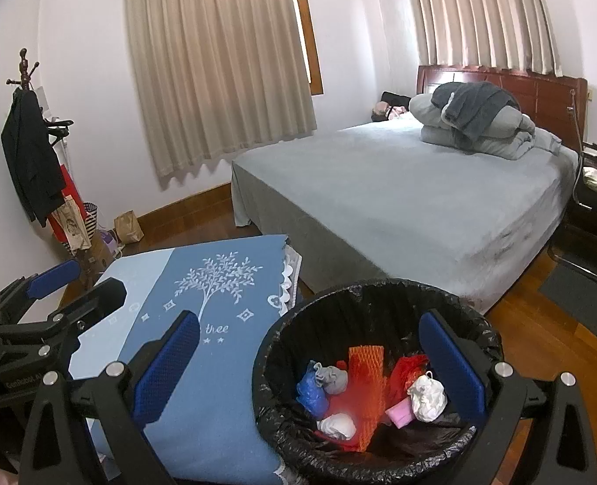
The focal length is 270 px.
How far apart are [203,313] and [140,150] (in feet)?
6.74

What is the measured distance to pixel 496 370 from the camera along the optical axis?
0.215 ft

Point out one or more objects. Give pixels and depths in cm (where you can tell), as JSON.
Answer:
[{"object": "grey wad", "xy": [336, 377], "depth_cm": 41.5}, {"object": "blue cloth", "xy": [204, 303], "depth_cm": 50.9}, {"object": "coat rack", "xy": [25, 75]}, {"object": "blue scrap", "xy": [312, 388], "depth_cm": 39.3}, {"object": "black liner", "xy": [397, 290], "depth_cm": 42.8}, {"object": "grey-blue cover", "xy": [419, 202], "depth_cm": 78.3}]

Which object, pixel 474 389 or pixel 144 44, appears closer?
pixel 474 389

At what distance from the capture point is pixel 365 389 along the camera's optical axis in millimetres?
385

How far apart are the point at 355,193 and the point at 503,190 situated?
1.892ft

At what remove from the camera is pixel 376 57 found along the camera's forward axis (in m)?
2.47

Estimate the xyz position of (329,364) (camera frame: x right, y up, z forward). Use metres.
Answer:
(0.054, -0.221, 0.448)

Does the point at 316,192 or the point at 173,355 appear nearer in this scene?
the point at 173,355

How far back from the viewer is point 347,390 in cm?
40.2

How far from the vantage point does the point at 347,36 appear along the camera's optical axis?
7.306 ft

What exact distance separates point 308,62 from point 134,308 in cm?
258.9

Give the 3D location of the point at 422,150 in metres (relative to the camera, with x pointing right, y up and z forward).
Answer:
(0.701, 0.522, 1.342)

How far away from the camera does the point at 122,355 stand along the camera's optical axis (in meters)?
0.41

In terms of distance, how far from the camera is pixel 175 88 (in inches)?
69.00

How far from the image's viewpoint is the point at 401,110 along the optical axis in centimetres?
240.8

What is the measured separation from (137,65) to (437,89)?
2.23m
